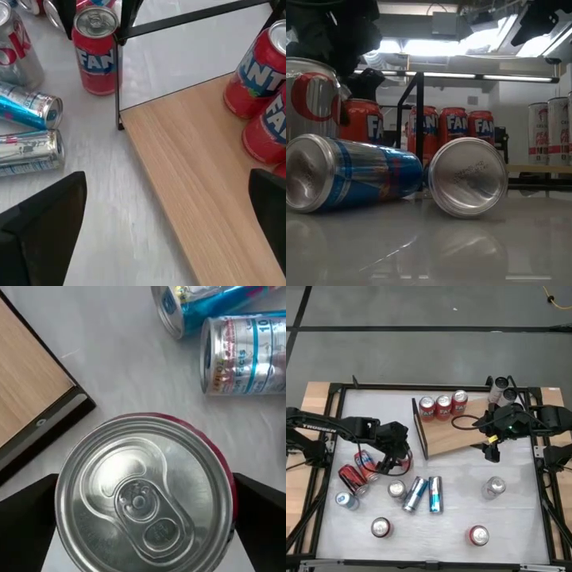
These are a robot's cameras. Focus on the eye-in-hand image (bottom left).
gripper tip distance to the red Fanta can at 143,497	0.027 metres
